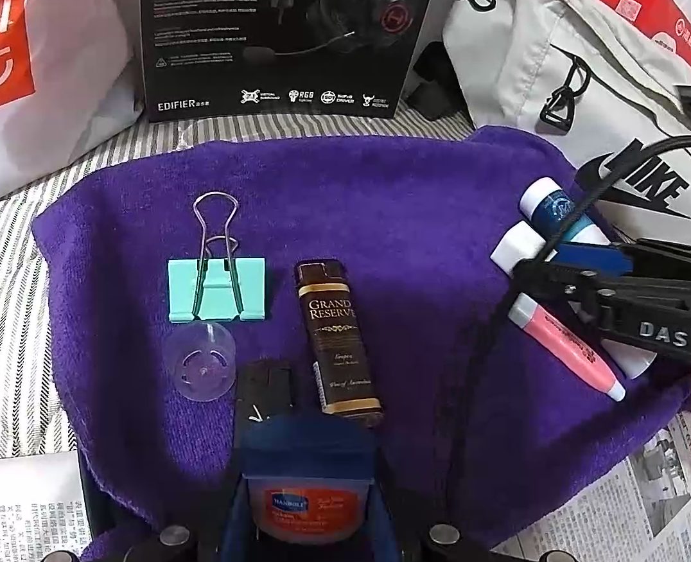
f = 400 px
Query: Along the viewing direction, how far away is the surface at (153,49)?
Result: ~224 mm
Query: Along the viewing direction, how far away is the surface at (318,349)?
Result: ~154 mm
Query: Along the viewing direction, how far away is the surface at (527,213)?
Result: ~263 mm
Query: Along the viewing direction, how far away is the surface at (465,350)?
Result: ~181 mm
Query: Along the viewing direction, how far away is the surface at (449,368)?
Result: ~172 mm
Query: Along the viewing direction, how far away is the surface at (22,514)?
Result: ~92 mm
